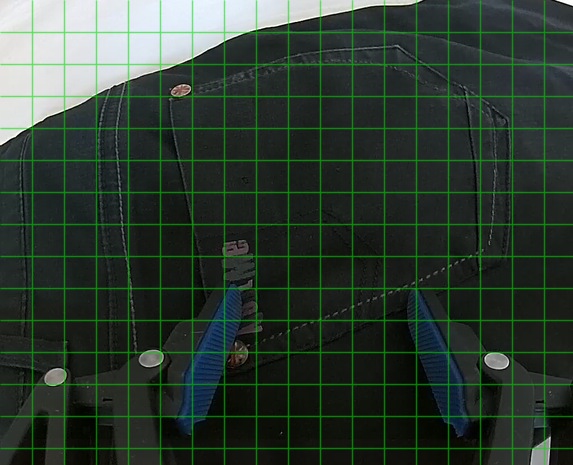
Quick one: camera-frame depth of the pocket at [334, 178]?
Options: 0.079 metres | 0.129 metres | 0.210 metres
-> 0.129 metres
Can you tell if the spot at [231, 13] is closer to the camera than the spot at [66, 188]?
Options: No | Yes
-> No
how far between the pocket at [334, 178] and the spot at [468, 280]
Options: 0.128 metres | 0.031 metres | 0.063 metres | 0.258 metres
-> 0.063 metres
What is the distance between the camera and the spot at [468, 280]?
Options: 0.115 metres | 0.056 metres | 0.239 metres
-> 0.115 metres
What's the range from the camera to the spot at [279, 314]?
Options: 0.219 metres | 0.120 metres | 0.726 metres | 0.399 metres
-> 0.120 metres
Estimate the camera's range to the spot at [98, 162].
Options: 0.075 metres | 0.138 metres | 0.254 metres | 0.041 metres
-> 0.138 metres
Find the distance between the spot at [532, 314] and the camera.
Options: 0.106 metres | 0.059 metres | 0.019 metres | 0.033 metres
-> 0.106 metres
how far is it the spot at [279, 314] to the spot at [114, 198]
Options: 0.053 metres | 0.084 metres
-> 0.084 metres
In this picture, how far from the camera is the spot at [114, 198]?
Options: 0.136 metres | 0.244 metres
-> 0.136 metres
